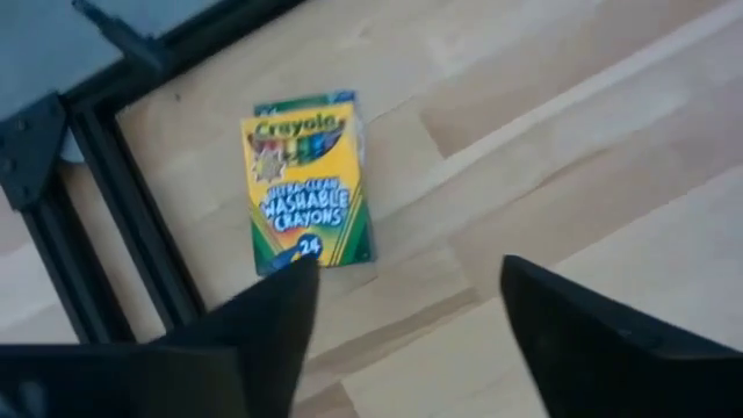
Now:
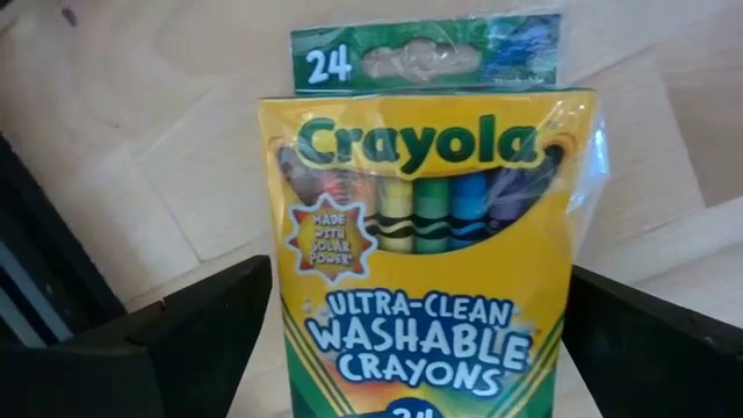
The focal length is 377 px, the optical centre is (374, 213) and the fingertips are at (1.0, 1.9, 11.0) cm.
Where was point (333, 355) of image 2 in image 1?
[272, 219]
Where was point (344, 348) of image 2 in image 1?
[276, 214]
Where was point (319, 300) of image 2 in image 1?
[265, 193]
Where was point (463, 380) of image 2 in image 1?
[326, 218]
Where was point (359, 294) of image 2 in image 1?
[281, 186]
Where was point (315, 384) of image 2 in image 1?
[263, 237]
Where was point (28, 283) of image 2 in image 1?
[133, 205]
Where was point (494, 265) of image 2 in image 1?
[329, 163]
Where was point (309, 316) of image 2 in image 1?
[261, 201]
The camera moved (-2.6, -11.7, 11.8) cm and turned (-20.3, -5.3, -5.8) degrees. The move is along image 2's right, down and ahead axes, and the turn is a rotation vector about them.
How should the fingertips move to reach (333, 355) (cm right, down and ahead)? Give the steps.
Same point in image 1: (272, 219)
Lens distortion: small
With the camera's turn undone = (272, 219) rotated by (20.3, 5.3, 5.8) degrees = (311, 72)
Shift in y = 72 − 355 = -283 px
Pixels from centre = 72 − 213 = -141 px
Depth = (focal length × move down − pixels from centre × move ahead) / shift = (377 × (-11.7) − (-141) × 11.8) / (-283) = (-4410.9 − (-1663.8)) / (-283) = -2747.1 / (-283) = 9.7 cm
Right of the camera = (x − centre x) × depth / focal length = (333 − 374) × 9.7 / 377 = -1.1 cm
Down from the camera = (y − centre y) × depth / focal length = (355 − 213) × 9.7 / 377 = 3.7 cm
From the fingertips = (right, down, depth) − fingertips = (-1.1, 3.7, 9.7) − (1.0, 1.9, 11.0) = (-2.1, 1.8, -1.3) cm
Between the fingers? maybe
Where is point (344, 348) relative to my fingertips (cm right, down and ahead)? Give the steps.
Same point in image 1: (276, 214)
Lens distortion: small
With the camera's turn undone = (276, 214) rotated by (20.3, 5.3, 5.8) degrees = (315, 67)
Shift in y = 67 − 348 = -281 px
Pixels from centre = 67 − 213 = -146 px
Depth = (focal length × move down − pixels from centre × move ahead) / shift = (377 × (-11.7) − (-146) × 11.8) / (-281) = (-4410.9 − (-1722.8)) / (-281) = -2688.1 / (-281) = 9.6 cm
Right of the camera = (x − centre x) × depth / focal length = (344 − 374) × 9.6 / 377 = -0.8 cm
Down from the camera = (y − centre y) × depth / focal length = (348 − 213) × 9.6 / 377 = 3.4 cm
From the fingertips = (right, down, depth) − fingertips = (-0.8, 3.4, 9.6) − (1.0, 1.9, 11.0) = (-1.8, 1.5, -1.4) cm
Between the fingers? yes
